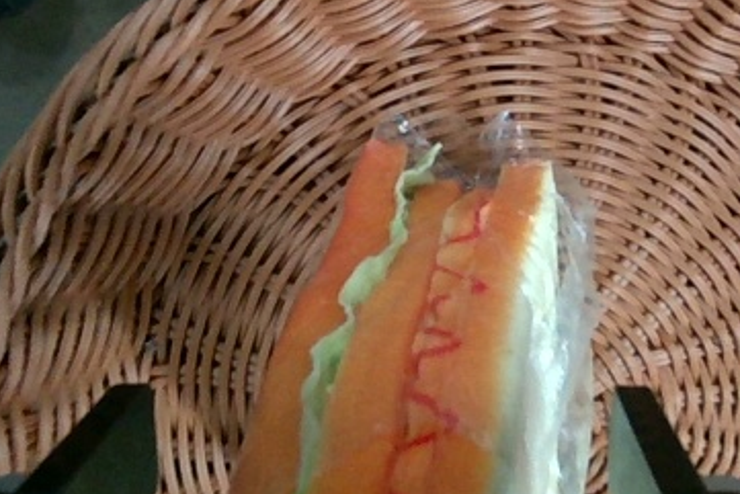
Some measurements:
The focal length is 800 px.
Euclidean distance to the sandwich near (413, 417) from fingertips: 38 millimeters
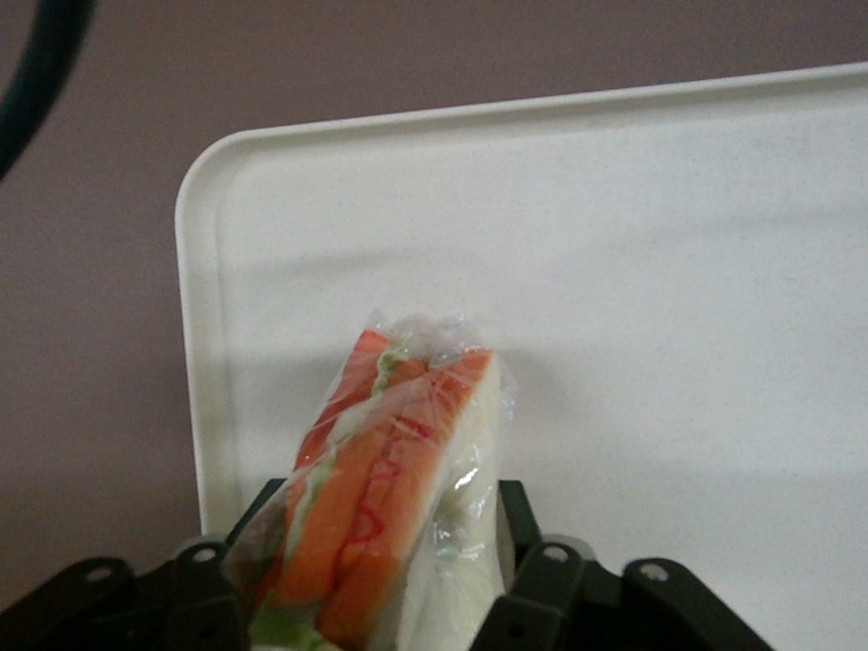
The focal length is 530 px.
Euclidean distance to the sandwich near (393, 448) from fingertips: 27 millimeters
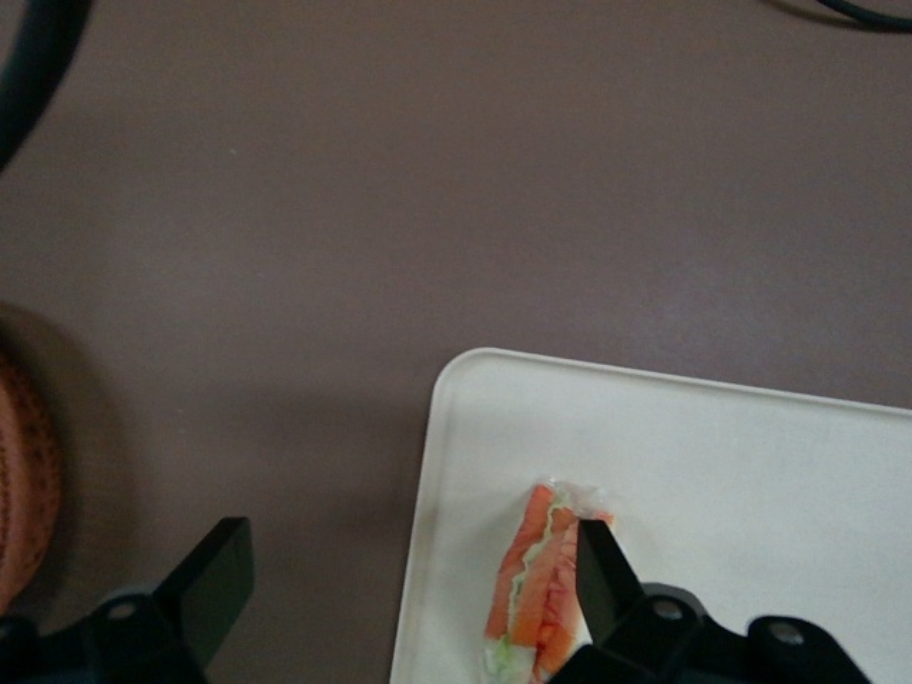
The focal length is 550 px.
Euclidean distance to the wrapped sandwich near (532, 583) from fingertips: 138 millimeters
